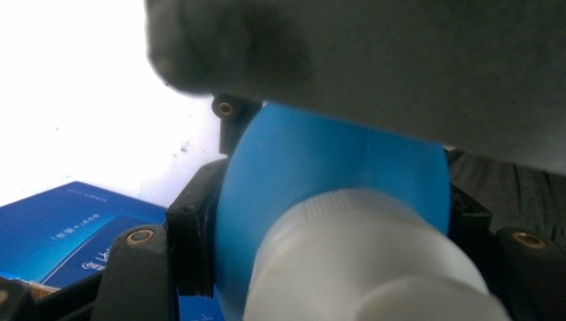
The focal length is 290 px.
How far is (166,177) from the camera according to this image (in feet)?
1.149

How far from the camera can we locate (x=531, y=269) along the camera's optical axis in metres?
0.066

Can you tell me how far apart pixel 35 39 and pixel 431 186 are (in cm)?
42.4

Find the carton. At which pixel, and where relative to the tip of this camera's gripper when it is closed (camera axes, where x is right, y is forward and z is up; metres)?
(66, 226), offset (-0.213, 0.157, -0.056)

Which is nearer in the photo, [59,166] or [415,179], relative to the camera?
[415,179]

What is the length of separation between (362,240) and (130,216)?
0.322 m

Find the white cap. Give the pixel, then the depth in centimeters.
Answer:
(361, 261), 5.2 centimeters

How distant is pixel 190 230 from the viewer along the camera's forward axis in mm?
86

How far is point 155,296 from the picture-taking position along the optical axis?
61 millimetres

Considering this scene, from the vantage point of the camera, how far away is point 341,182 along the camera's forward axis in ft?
0.251

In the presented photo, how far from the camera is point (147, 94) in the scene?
0.328 m

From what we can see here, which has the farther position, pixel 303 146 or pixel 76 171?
pixel 76 171

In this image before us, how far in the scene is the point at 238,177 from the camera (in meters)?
0.086

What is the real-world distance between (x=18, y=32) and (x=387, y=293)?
1.465 feet

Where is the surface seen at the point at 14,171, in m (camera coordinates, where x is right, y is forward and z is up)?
(-0.337, 0.360, -0.014)

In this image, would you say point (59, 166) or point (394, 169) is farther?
point (59, 166)

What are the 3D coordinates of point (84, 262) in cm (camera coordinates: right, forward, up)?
(-16.1, 23.3, -8.3)

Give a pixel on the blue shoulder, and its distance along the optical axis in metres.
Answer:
[321, 166], 0.076 metres

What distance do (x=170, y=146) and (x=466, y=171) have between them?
17.09 inches

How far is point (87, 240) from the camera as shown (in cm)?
26.0
